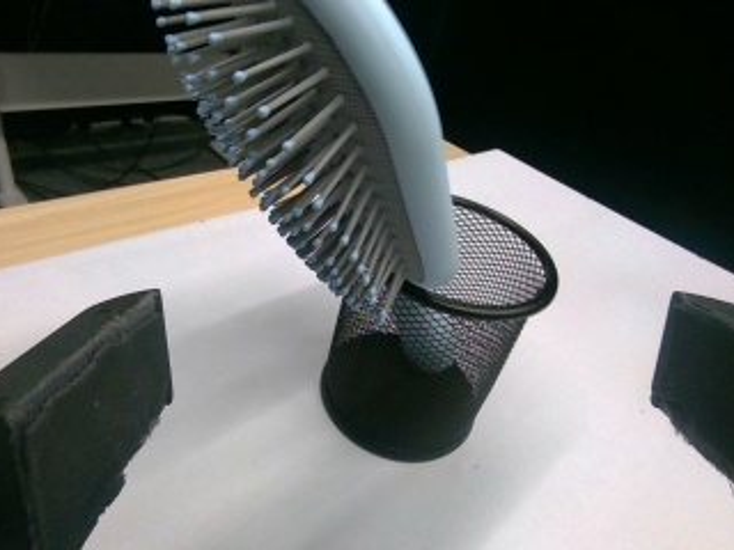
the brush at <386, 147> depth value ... 10.7 centimeters
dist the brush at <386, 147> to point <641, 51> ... 125.9 centimeters
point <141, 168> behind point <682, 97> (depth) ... 59.6 centimeters
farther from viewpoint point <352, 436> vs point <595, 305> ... point <595, 305>
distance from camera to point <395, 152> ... 10.7 centimeters
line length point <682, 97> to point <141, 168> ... 156.7 centimeters
